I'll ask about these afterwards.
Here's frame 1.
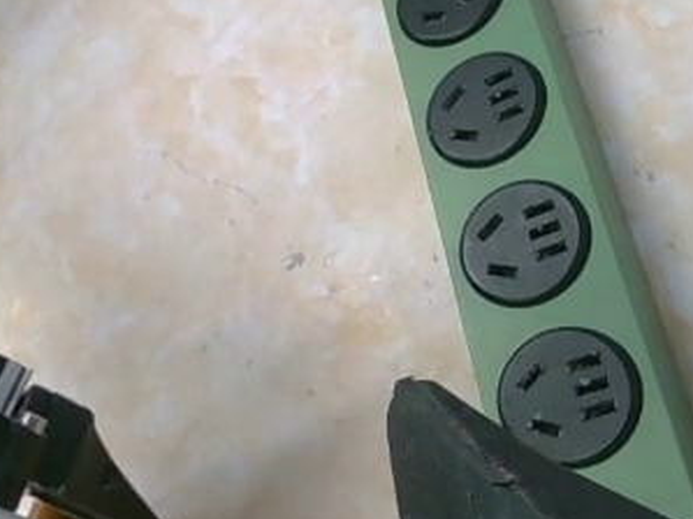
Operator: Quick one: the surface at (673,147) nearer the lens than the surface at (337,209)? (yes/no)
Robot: Yes
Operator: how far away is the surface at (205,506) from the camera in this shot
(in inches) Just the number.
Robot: 13.6
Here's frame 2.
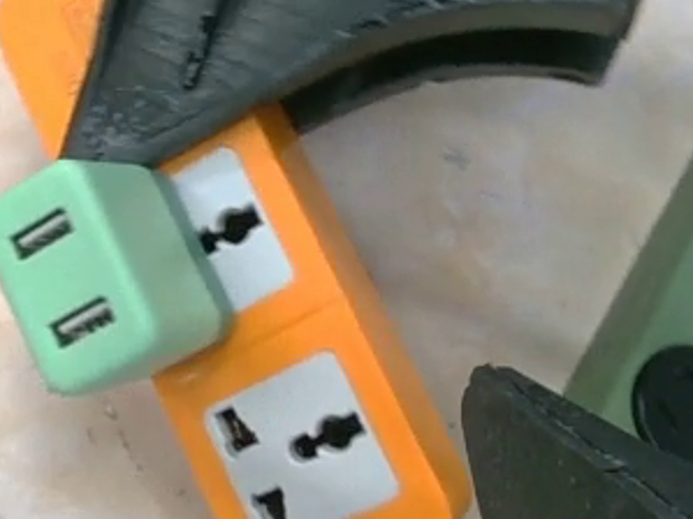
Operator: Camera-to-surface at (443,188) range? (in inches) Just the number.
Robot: 12.2
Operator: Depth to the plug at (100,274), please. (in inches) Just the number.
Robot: 7.1
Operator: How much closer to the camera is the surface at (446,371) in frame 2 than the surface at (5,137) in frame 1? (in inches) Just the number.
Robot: 6.9
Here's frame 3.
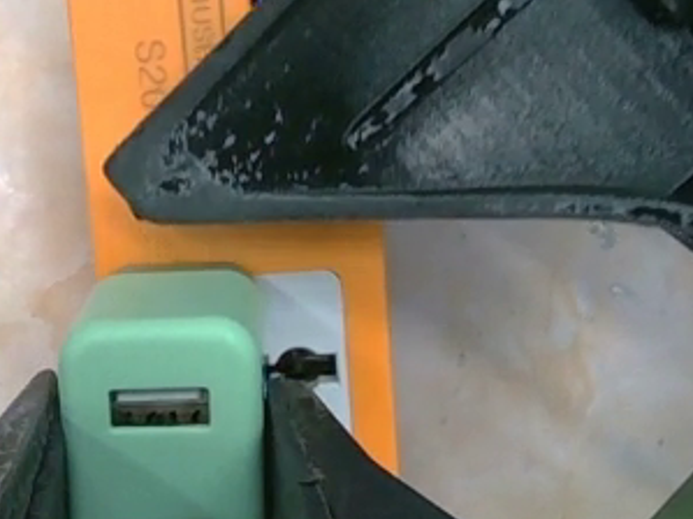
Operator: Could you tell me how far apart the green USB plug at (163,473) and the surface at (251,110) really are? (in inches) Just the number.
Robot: 2.0
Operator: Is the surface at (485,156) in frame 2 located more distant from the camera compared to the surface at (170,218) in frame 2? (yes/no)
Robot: Yes
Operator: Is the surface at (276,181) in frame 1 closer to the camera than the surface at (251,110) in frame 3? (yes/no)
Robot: No
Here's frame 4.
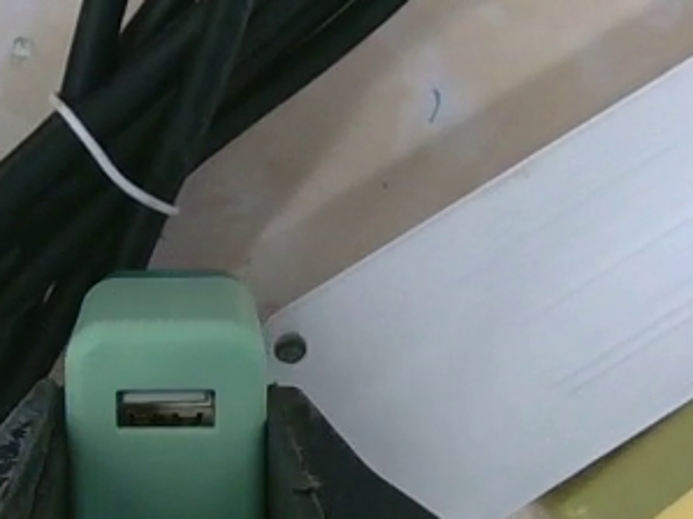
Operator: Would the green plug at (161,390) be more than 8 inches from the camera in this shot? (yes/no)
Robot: No
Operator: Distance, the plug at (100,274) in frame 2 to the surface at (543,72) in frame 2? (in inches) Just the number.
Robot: 4.7
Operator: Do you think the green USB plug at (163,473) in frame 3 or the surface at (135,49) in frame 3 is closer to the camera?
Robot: green USB plug at (163,473) in frame 3
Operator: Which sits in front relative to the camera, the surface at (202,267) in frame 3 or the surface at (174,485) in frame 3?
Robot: surface at (174,485) in frame 3
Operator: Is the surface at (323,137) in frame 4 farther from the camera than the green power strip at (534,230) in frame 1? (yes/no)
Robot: No
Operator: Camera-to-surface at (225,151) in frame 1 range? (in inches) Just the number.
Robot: 15.4
